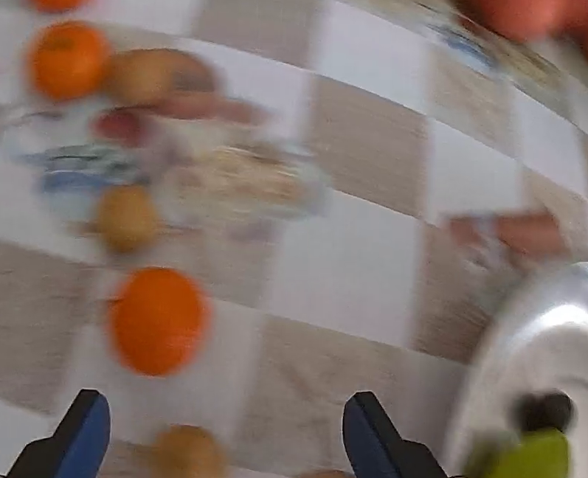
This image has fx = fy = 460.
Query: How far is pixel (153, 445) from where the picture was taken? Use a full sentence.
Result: The camera is separated from pixel (153, 445) by 15 cm.
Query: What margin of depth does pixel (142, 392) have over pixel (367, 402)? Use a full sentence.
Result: The camera's distance to pixel (142, 392) is greater than its distance to pixel (367, 402) by 5 cm.
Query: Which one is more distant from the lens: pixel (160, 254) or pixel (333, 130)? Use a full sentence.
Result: Between pixel (160, 254) and pixel (333, 130), the object deeper in the scene is pixel (333, 130).
